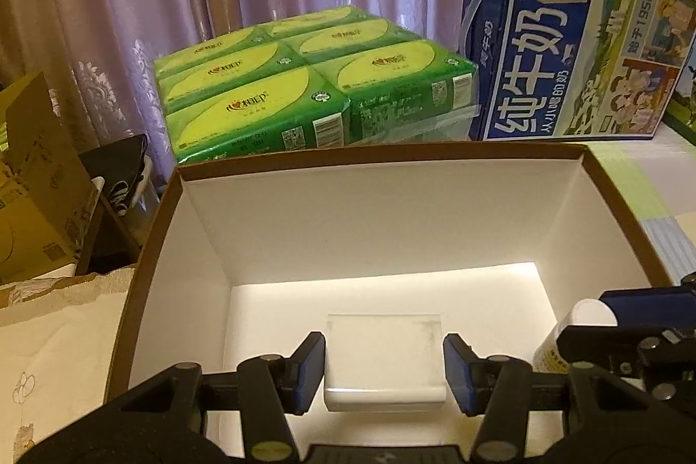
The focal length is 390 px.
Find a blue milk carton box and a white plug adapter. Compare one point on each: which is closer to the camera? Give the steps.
Blue milk carton box: pixel (576, 59), depth ~ 31.7 cm
White plug adapter: pixel (382, 362), depth ~ 15.2 cm
Comparison: 15.2 < 31.7
Closer to the camera: white plug adapter
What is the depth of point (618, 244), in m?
0.184
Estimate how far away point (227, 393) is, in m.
0.090
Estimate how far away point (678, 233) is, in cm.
32.2
